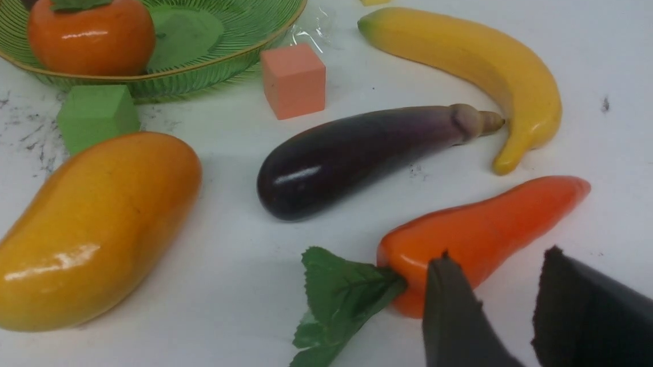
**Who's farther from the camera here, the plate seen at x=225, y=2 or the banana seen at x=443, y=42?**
plate

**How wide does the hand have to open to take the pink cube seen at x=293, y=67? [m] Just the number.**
0.045

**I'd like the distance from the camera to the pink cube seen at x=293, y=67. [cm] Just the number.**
33.6

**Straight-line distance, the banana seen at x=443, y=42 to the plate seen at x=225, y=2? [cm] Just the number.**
21.0

